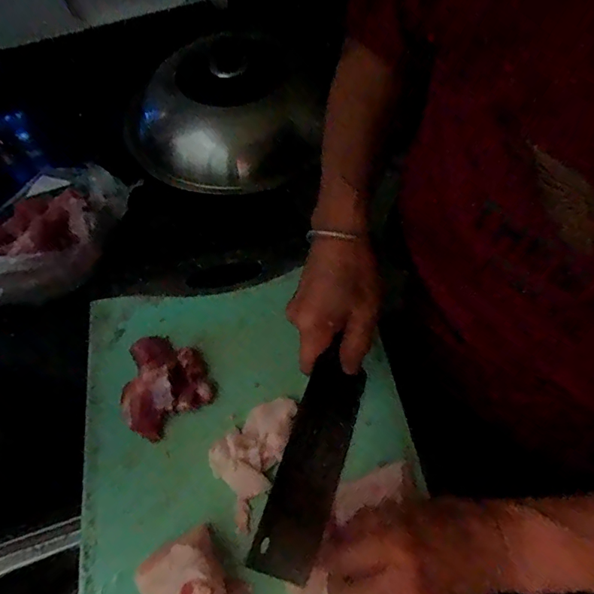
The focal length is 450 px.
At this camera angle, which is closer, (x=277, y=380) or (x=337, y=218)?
(x=337, y=218)

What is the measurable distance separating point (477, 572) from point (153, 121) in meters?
0.624

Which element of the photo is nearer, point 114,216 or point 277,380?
point 277,380

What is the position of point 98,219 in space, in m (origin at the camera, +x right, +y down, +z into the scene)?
(-0.226, -0.089, 0.508)

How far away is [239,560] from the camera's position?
0.367m

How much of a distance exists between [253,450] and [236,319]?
136 millimetres

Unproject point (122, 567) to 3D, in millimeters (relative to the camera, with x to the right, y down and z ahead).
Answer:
(-145, 224, 369)

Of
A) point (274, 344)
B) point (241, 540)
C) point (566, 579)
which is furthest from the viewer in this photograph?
point (274, 344)

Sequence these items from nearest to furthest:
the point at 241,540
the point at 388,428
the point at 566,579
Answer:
the point at 566,579, the point at 241,540, the point at 388,428

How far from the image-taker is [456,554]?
0.961 feet

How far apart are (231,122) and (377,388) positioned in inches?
16.27

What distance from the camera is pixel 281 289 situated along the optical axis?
0.484 metres

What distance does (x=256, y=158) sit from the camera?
1.962 feet

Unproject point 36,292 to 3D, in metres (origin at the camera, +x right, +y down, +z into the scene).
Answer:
(-0.278, -0.005, 0.475)

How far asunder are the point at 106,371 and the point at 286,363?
0.595ft

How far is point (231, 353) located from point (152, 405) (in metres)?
0.091

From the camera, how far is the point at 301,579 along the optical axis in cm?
34.0

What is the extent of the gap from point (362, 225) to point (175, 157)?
1.186 ft

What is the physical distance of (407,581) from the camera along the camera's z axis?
285 mm

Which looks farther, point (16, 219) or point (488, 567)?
point (16, 219)

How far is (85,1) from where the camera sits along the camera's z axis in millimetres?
688

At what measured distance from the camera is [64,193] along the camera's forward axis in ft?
1.771

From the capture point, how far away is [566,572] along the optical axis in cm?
27.7
